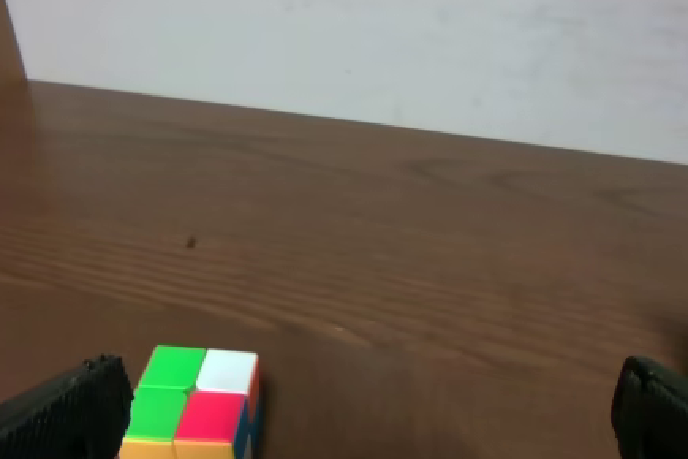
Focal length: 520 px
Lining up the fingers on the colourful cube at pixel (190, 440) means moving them 7.0cm to the left and 10.6cm down.
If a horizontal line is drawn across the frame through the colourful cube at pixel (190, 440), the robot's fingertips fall above it.
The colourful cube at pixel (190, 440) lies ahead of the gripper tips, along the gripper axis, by 7.3cm.
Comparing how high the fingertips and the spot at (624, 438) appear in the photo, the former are higher.
